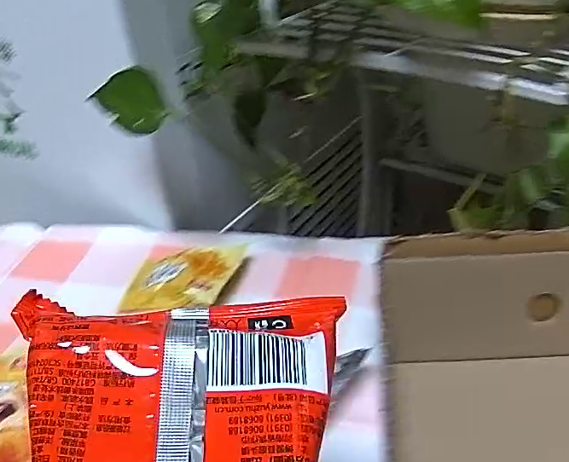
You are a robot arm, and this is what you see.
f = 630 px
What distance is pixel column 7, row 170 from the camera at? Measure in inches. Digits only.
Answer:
24.6
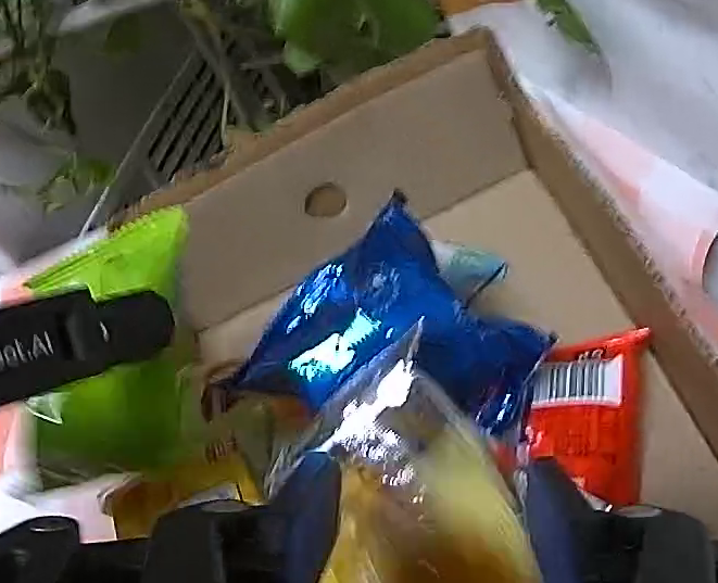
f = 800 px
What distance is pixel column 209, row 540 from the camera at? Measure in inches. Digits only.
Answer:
3.5
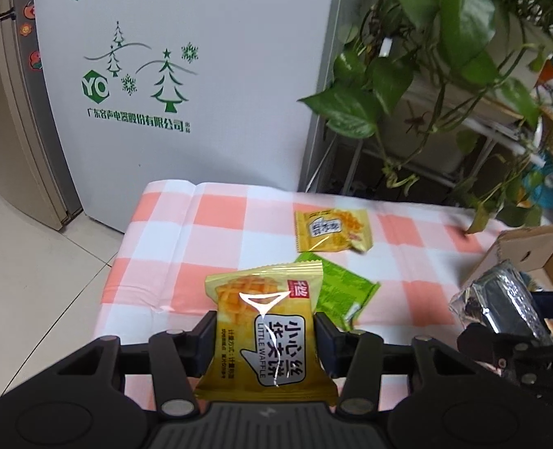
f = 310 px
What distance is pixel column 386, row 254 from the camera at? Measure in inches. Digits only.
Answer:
12.9
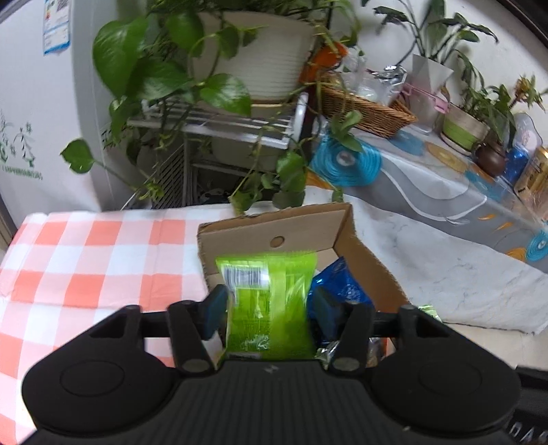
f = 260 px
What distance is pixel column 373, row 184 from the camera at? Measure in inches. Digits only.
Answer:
15.6
